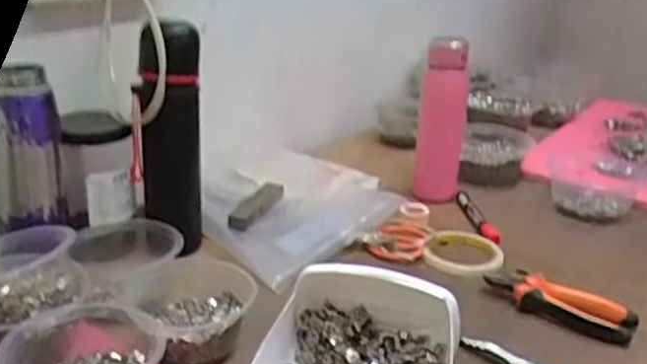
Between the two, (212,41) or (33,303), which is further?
(212,41)

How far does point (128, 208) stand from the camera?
0.770 meters

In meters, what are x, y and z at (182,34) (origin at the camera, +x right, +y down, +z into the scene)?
(-0.145, -0.152, 0.712)

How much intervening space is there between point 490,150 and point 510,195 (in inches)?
3.47

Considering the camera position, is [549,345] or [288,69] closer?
[549,345]

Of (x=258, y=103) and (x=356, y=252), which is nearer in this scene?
(x=356, y=252)

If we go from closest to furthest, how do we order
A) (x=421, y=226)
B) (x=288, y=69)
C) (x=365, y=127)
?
(x=421, y=226)
(x=288, y=69)
(x=365, y=127)

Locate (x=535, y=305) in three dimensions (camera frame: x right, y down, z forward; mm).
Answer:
(215, 125, 710)

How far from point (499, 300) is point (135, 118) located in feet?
1.410

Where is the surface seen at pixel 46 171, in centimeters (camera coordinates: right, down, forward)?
(-27.6, -1.1, 68.6)

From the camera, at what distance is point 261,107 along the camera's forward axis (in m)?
1.059

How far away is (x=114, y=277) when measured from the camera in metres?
0.717

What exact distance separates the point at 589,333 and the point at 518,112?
25.48 inches

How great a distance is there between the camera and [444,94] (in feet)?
3.075

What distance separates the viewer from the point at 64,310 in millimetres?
553

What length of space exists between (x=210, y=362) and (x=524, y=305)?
324mm

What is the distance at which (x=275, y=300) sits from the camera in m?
0.714

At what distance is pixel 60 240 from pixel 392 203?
42.9 centimetres

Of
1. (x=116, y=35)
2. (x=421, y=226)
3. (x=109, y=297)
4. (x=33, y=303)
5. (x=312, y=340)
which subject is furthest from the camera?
(x=421, y=226)

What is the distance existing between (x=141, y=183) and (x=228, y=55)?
28.4 cm

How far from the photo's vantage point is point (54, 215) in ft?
2.300

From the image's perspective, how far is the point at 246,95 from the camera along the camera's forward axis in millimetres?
1041

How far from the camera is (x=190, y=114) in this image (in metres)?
0.753
